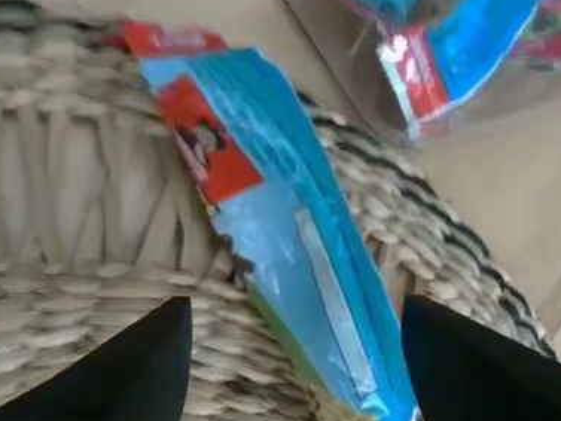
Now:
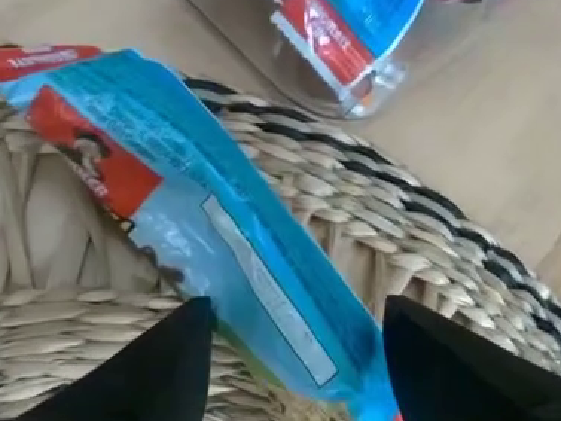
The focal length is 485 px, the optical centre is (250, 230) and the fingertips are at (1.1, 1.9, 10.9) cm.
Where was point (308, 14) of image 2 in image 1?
[409, 53]
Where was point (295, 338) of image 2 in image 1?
[348, 351]
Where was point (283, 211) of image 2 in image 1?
[356, 231]
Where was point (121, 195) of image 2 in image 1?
[218, 185]
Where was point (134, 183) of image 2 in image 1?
[235, 178]
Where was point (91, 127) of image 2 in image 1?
[216, 120]
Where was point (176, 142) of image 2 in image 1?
[288, 153]
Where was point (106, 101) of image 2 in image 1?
[235, 100]
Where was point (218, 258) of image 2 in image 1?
[293, 263]
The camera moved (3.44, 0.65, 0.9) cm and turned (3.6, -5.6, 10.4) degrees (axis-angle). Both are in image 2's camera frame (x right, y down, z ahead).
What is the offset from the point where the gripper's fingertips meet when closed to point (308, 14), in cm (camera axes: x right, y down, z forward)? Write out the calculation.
Same point in image 1: (409, 53)
Lens distortion: small
Corrected for the turn = (409, 53) rotated by (-3.6, 5.6, -10.4) degrees = (426, 51)
Parallax in x = 426 - 308 = 118 px
Pixels from centre = 426 - 250 = 176 px
Depth = (focal length × move right - pixels from centre × move ahead) / parallax = (485 × 3.44 - 176 × 0.9) / 118 = (1668.4 - 158.4) / 118 = 1510 / 118 = 12.8 cm
Right of the camera = (x - centre x) × depth / focal length = (308 - 250) × 12.8 / 485 = 1.5 cm
Down from the camera = (y - centre y) × depth / focal length = (14 - 230) × 12.8 / 485 = -5.7 cm
From the fingertips = (right, down, depth) - fingertips = (1.5, -5.7, 12.8) - (1.1, 1.9, 10.9) = (0.4, -7.6, 1.9) cm
Between the fingers? no
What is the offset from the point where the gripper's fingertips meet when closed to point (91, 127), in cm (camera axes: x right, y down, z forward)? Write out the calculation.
Same point in image 1: (216, 120)
Lens distortion: small
Corrected for the turn = (216, 120) rotated by (-3.6, 5.6, -10.4) degrees = (247, 155)
Parallax in x = 247 - 91 = 156 px
Pixels from centre = 247 - 250 = -3 px
Depth = (focal length × move right - pixels from centre × move ahead) / parallax = (485 × 3.44 - (-3) × 0.9) / 156 = (1668.4 - (-2.7)) / 156 = 1671.1 / 156 = 10.7 cm
Right of the camera = (x - centre x) × depth / focal length = (91 - 250) × 10.7 / 485 = -3.5 cm
Down from the camera = (y - centre y) × depth / focal length = (127 - 230) × 10.7 / 485 = -2.3 cm
From the fingertips = (right, down, depth) - fingertips = (-3.5, -2.3, 10.7) - (1.1, 1.9, 10.9) = (-4.6, -4.2, -0.2) cm
Between the fingers? no
